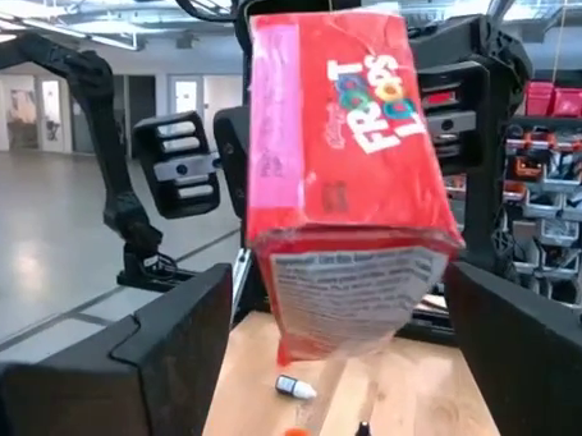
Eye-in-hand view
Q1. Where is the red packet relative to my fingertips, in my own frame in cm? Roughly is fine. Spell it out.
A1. zero centimetres to the right, then two centimetres up, then two centimetres back

